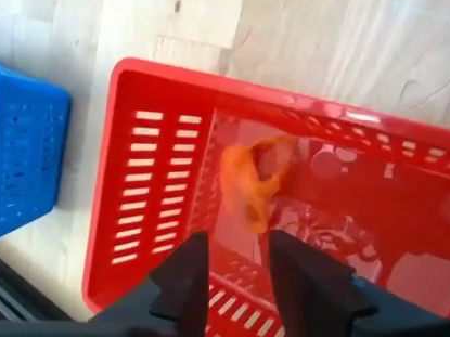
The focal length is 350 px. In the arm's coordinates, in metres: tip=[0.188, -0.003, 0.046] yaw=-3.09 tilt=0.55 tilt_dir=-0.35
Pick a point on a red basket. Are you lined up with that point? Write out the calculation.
Red basket: at (178, 185)
Where the gripper would land: (291, 213)
Error right in the image ≈ -0.056 m
Error up in the image ≈ 0.010 m
Image right, in the arm's axes = (cos(yaw), sin(yaw)) = (cos(-3.09), sin(-3.09)) = (-0.999, -0.052)
Image up, in the arm's axes = (-sin(yaw), cos(yaw)) = (0.052, -0.999)
Move = error right × image right + error up × image up = -0.056 × (-0.999, -0.052) + 0.010 × (0.052, -0.999) = (0.056, -0.007) m
Goal = tip + move = (0.188, -0.003) + (0.056, -0.007) = (0.244, -0.010) m
Length of the move = √(0.056² + (-0.007)²) = 0.056 m
Lined up (within 0.02 m)? 0.056 ≥ 0.02, so no
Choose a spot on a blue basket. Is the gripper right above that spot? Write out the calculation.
Blue basket: at (16, 131)
Where the gripper would land: (291, 213)
Error right in the image ≈ -0.151 m
Error up in the image ≈ 0.039 m
Image right, in the arm's axes = (cos(yaw), sin(yaw)) = (cos(-3.09), sin(-3.09)) = (-0.999, -0.052)
Image up, in the arm's axes = (-sin(yaw), cos(yaw)) = (0.052, -0.999)
Move = error right × image right + error up × image up = -0.151 × (-0.999, -0.052) + 0.039 × (0.052, -0.999) = (0.153, -0.031) m
Goal = tip + move = (0.188, -0.003) + (0.153, -0.031) = (0.341, -0.034) m
Length of the move = √(0.153² + (-0.031)²) = 0.156 m
Lined up (within 0.02 m)? 0.156 ≥ 0.02, so no
